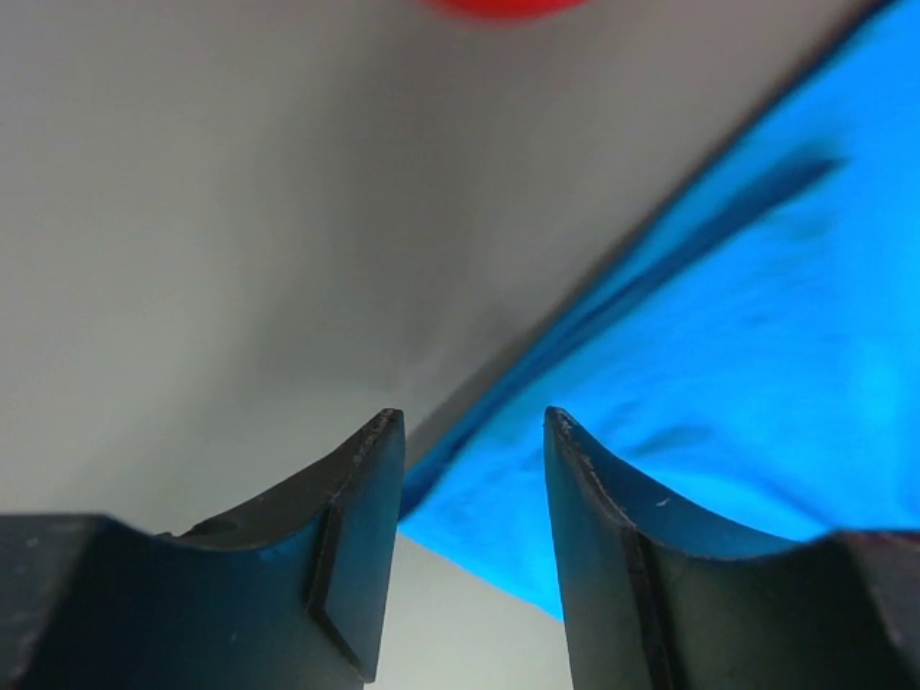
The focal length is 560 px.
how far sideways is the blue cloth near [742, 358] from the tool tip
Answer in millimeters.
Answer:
right by 81 millimeters
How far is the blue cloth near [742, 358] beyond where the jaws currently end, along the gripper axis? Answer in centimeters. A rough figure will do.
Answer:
2 centimeters
